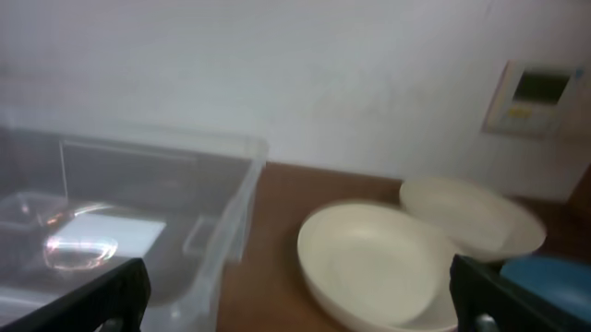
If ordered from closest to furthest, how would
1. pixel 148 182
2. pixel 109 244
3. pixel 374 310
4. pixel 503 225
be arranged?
pixel 374 310, pixel 109 244, pixel 148 182, pixel 503 225

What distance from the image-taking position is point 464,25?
0.51 metres

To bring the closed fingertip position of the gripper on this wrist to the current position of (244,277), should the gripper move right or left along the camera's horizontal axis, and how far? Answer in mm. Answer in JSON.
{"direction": "left", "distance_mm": 57}

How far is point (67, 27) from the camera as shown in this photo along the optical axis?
58.4 cm

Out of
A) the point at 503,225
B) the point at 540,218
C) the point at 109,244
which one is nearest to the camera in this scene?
the point at 109,244

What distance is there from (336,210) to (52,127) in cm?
39.4

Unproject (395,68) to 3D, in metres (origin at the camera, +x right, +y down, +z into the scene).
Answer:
(0.188, -0.176, 0.547)

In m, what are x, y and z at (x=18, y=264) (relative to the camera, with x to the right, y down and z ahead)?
(-0.306, 0.111, 0.330)

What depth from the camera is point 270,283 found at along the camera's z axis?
345 mm

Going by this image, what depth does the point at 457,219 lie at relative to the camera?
20.20 inches

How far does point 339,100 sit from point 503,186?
1.281ft

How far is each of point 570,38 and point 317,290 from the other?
58.8 cm

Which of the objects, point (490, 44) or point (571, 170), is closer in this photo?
point (490, 44)

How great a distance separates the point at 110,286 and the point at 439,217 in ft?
1.73

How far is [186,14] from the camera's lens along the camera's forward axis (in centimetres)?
54.9

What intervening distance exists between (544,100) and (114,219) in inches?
28.95

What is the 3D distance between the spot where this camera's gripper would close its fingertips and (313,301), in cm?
26.4

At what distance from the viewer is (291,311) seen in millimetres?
315

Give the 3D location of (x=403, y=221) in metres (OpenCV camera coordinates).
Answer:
(0.153, 0.079, 0.415)

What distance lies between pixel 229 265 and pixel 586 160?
696 millimetres

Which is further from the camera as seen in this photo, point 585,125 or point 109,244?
point 585,125

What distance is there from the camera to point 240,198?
0.853 feet

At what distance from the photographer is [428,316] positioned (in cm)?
32.2

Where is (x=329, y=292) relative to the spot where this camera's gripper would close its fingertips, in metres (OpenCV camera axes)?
(0.042, 0.111, 0.245)

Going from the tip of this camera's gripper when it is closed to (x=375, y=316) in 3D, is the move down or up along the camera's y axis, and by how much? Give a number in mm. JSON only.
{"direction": "down", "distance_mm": 128}

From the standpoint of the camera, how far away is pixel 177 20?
0.56m

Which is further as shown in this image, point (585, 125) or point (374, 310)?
point (585, 125)
